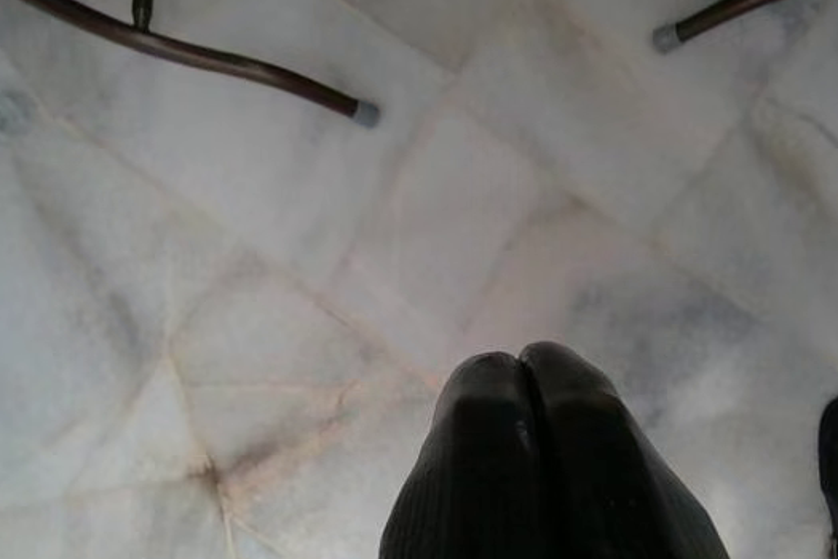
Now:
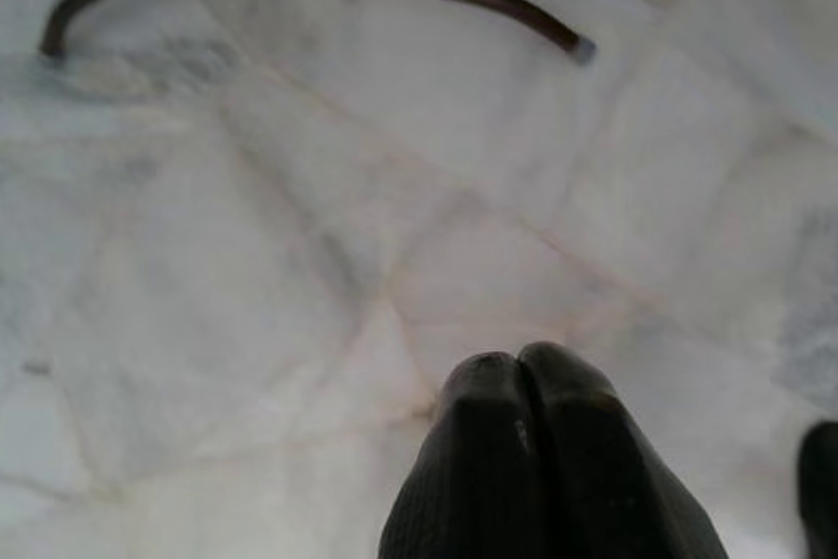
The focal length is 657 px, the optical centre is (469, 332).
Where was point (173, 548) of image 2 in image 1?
out of view
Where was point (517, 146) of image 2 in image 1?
[302, 208]
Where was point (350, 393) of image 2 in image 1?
[128, 453]
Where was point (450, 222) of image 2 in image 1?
[232, 284]
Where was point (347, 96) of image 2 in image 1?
[144, 148]
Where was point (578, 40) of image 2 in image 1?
[359, 107]
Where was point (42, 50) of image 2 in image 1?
out of view
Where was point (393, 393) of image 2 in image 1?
[169, 454]
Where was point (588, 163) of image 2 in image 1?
[369, 229]
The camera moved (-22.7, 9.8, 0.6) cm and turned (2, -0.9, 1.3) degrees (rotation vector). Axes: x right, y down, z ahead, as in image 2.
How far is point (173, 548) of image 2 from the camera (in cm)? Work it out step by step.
Match in image 1: out of view, so can't triangulate
Estimated depth ≈ 70.4 cm
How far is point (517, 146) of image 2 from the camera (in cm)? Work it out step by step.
Match in image 1: (302, 208)
Lens distortion: small
With the camera's turn undone = (302, 208) rotated by (-2, 0.9, -1.3) degrees = (311, 236)
Parallax in x = 311 − 517 = -206 px
Pixels from centre = 311 − 469 = -158 px
Depth = (focal length × move right − pixels from centre × move ahead) ÷ parallax = (657 × (-22.7) − (-158) × 0.6) ÷ (-206) = (-14913.9 − (-94.8)) ÷ (-206) = -14819.1 ÷ (-206) = 71.9 cm
